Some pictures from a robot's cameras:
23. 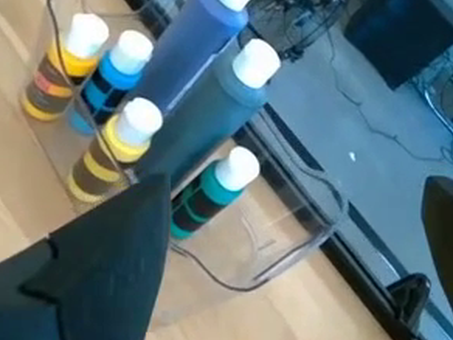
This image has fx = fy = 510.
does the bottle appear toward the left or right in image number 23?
left
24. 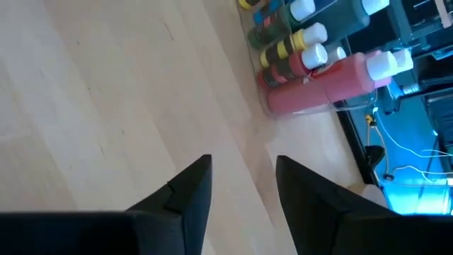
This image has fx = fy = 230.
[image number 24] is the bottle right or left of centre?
right
